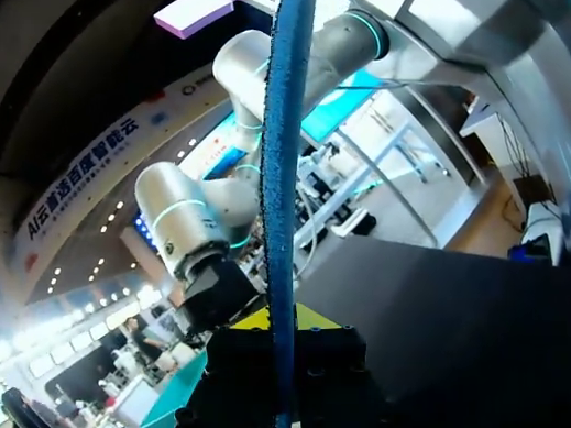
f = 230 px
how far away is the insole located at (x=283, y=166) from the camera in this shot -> About 5.7cm
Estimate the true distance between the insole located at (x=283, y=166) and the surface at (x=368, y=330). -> About 45.3cm
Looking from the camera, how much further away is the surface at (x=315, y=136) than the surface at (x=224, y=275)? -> About 117.8cm
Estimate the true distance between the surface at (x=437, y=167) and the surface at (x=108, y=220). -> About 793.3cm
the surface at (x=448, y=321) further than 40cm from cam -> No
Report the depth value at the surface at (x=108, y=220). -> About 551.7cm
